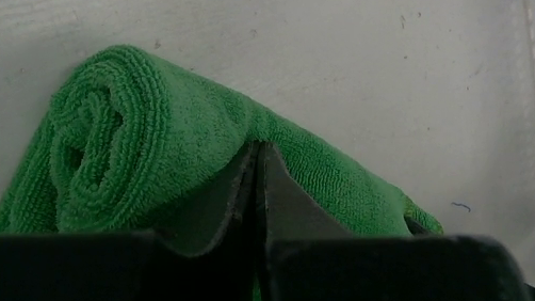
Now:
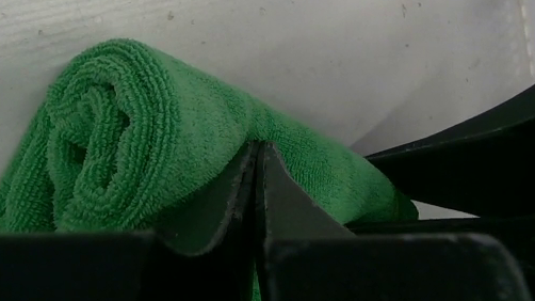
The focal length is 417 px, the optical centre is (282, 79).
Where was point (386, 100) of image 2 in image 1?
[382, 115]
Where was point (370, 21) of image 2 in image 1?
[367, 35]
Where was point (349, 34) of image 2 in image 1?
[344, 50]
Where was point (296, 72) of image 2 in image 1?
[289, 92]
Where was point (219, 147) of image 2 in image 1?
moved
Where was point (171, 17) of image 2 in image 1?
[157, 46]
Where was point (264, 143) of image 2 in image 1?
on the gripper
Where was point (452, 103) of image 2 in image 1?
[451, 112]
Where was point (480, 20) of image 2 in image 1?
[483, 26]
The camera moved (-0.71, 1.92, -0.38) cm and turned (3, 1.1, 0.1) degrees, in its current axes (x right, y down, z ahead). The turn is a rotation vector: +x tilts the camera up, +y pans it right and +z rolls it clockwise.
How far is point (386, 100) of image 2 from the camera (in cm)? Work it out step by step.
Match in image 1: (382, 115)
Lens distortion: small
With the camera's turn undone = (382, 115) rotated by (-3, -1.1, -0.1) degrees = (374, 137)
Parallax in y = 137 - 100 = 37 px
Pixels from centre = 137 - 79 = 58 px
Depth = (focal length * move down - pixels from centre * move ahead) / parallax = (417 * 1.92 - 58 * (-0.38)) / 37 = (800.64 - (-22.04)) / 37 = 822.68 / 37 = 22.2 cm
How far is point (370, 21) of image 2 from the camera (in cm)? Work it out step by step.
Match in image 1: (367, 35)
Lens distortion: small
With the camera's turn undone = (367, 35) rotated by (-3, -1.1, -0.1) degrees = (358, 57)
Parallax in y = 57 - 21 = 36 px
Pixels from centre = 57 - 79 = -22 px
Depth = (focal length * move down - pixels from centre * move ahead) / parallax = (417 * 1.92 - (-22) * (-0.38)) / 36 = (800.64 - 8.36) / 36 = 792.28 / 36 = 22.0 cm
